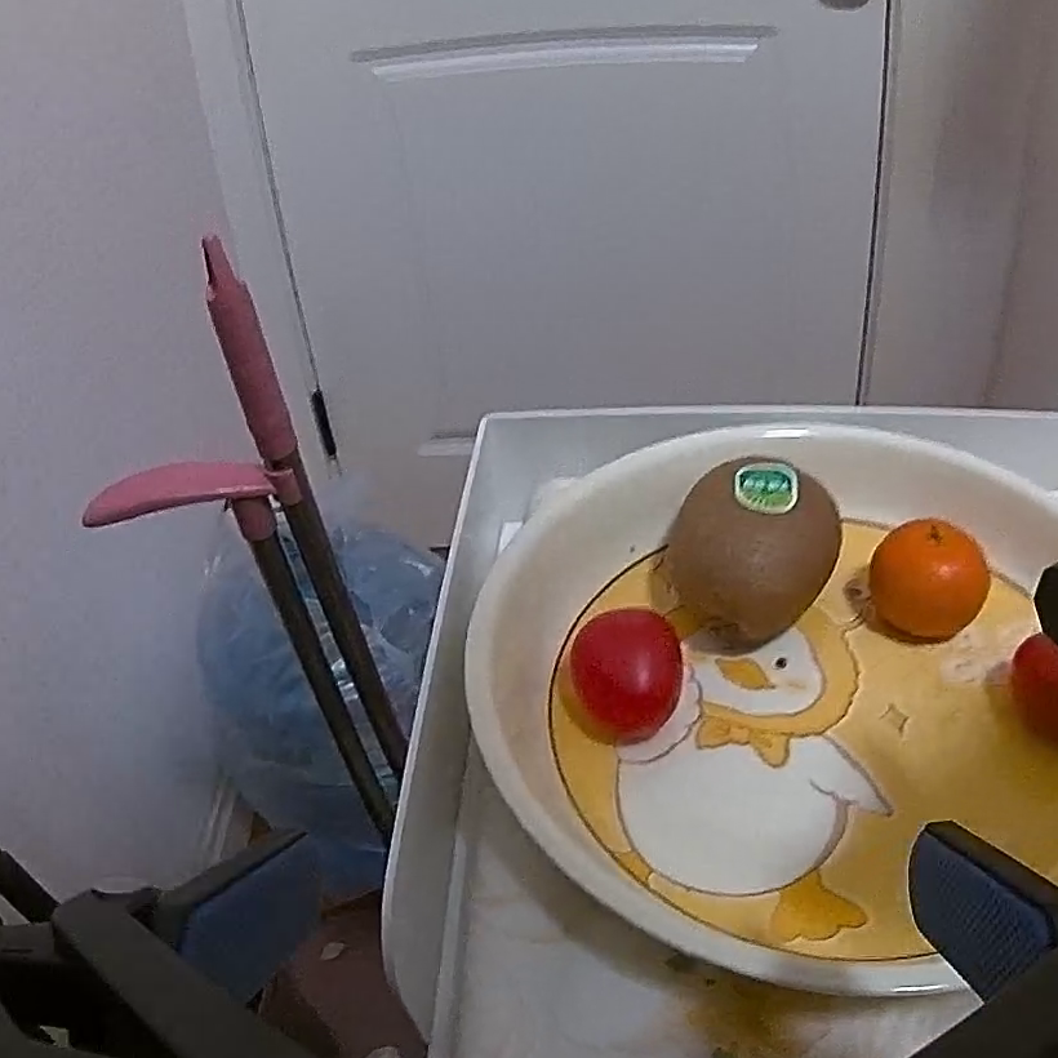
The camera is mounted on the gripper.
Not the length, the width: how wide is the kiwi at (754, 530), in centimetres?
~4.8 centimetres

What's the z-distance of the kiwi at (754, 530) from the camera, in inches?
~10.8 inches

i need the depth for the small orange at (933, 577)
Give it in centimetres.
~27.4 centimetres

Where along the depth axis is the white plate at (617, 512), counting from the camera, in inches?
~11.9 inches

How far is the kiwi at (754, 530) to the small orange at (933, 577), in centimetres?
~5.5 centimetres

